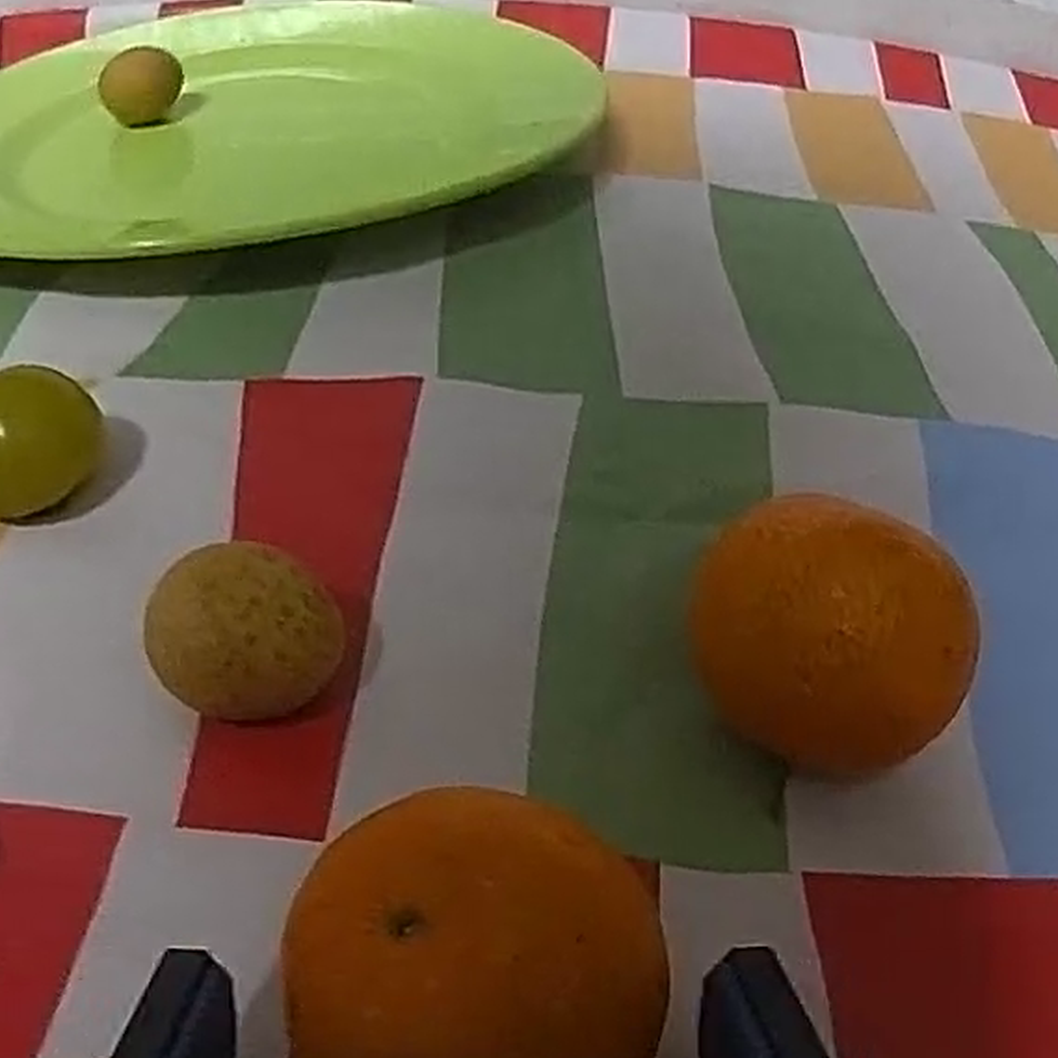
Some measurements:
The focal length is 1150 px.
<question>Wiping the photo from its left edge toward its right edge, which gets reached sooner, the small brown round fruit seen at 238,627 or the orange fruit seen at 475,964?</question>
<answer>the small brown round fruit</answer>
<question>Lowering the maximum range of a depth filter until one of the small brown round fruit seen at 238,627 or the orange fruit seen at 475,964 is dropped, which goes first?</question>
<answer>the small brown round fruit</answer>
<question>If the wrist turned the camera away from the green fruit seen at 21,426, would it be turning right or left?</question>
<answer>right</answer>
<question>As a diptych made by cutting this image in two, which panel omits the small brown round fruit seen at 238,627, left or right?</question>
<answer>right</answer>
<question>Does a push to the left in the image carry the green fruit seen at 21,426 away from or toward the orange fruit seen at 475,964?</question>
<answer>away from</answer>
